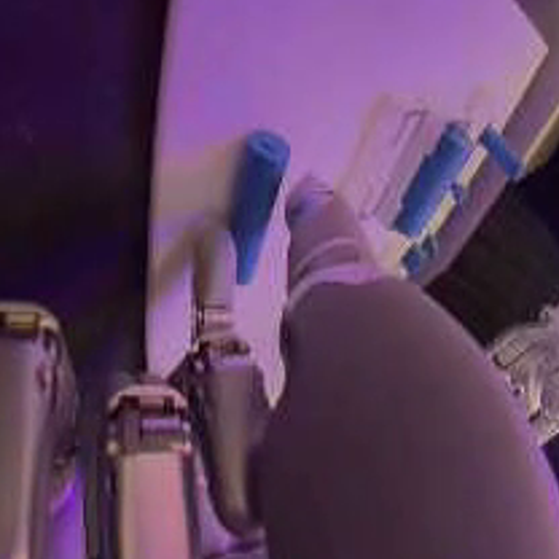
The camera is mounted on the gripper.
**The spot at (167, 28) is how far from the camera?**
about 7.8 centimeters

**How far back from the lens is the spot at (108, 339)?**
about 13.2 centimeters

**I want to know how far the spot at (460, 114) is from the camera.**
about 22.7 centimeters

